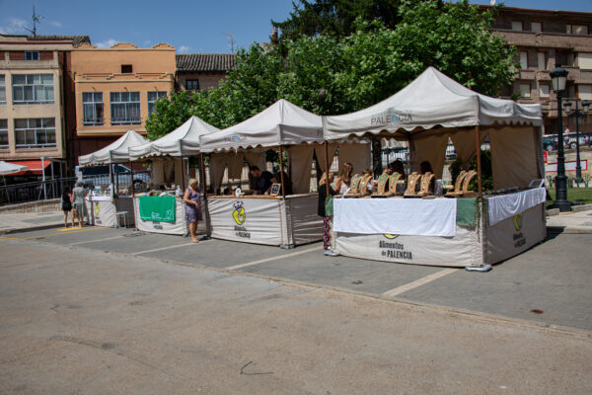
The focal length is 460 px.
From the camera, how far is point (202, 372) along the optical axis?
4.21 meters

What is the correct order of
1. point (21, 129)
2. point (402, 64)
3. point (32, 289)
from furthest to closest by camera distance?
point (21, 129), point (402, 64), point (32, 289)

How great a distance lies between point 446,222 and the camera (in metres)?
7.85

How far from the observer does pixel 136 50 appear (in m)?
39.7

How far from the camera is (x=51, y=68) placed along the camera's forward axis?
3772 cm

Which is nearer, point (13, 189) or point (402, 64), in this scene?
point (402, 64)

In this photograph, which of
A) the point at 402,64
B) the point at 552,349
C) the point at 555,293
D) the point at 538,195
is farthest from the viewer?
the point at 402,64

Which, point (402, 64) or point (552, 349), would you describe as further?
point (402, 64)

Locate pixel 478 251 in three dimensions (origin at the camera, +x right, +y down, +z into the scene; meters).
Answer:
(2.99, 0.88, 7.62)

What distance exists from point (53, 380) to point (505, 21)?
50.3 meters

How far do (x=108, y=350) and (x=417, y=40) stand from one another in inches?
575

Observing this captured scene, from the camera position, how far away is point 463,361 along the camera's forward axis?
423 centimetres

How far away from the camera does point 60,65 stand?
38281 mm

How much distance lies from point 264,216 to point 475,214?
5.34 meters

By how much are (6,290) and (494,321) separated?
25.3 ft

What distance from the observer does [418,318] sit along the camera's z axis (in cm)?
553

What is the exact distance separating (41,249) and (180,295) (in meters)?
8.31

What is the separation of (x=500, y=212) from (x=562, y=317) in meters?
2.99

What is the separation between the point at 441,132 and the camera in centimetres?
1158

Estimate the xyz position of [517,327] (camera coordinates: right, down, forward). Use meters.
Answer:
(2.42, 1.42, 5.08)

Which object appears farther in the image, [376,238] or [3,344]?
[376,238]

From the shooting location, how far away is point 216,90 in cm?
2556

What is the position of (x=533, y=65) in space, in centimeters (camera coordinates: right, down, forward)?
(2305, -1280, 4512)
